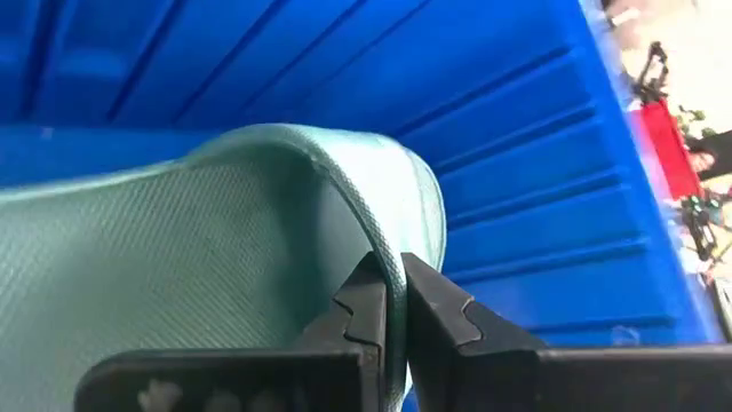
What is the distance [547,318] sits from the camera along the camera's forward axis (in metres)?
0.190

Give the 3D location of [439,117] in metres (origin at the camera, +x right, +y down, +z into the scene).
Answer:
(0.043, -0.050, 0.214)

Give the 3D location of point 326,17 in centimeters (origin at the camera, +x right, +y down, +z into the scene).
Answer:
(-1.6, -7.8, 15.5)

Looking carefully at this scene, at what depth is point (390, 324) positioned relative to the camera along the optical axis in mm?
85

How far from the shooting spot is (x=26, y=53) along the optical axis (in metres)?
0.118

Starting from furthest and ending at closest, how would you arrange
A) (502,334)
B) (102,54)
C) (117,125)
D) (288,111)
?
(288,111) → (117,125) → (102,54) → (502,334)

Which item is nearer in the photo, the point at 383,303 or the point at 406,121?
the point at 383,303

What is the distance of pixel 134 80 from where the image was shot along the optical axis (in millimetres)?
148

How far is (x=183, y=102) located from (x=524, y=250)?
0.184m

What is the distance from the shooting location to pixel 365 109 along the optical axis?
0.226 metres

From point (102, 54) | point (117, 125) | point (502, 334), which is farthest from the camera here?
point (117, 125)

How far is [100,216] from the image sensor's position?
122mm

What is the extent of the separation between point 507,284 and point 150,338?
0.550 feet

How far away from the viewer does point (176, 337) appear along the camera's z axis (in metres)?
0.124

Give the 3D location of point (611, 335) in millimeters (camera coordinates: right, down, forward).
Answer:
(116, 62, 173)

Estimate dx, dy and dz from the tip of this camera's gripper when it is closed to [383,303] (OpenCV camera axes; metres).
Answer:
(-0.007, 0.001, -0.034)

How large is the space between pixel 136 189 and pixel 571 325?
0.654ft

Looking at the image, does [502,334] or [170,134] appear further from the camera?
[170,134]

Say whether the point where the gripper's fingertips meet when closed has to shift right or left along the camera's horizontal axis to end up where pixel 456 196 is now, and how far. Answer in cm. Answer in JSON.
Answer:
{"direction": "right", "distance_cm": 4.3}

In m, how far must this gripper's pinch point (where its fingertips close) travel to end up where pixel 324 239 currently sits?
0.038

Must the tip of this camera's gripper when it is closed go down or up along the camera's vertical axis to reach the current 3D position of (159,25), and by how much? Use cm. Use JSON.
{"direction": "up", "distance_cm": 8.0}

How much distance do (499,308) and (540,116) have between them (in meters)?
0.104

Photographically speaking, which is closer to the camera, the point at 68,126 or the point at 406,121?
the point at 68,126

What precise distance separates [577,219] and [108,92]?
0.213 metres

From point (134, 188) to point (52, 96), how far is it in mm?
54

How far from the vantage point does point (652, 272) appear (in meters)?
0.161

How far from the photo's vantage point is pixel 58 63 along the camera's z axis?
12.6 centimetres
